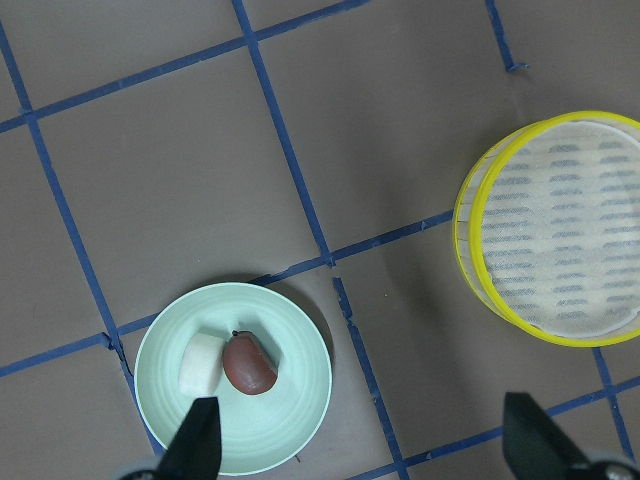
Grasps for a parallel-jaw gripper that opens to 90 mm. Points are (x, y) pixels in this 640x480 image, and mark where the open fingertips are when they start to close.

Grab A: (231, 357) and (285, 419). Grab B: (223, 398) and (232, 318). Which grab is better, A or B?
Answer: B

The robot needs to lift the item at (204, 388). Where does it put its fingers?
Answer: [[222, 397], [236, 319]]

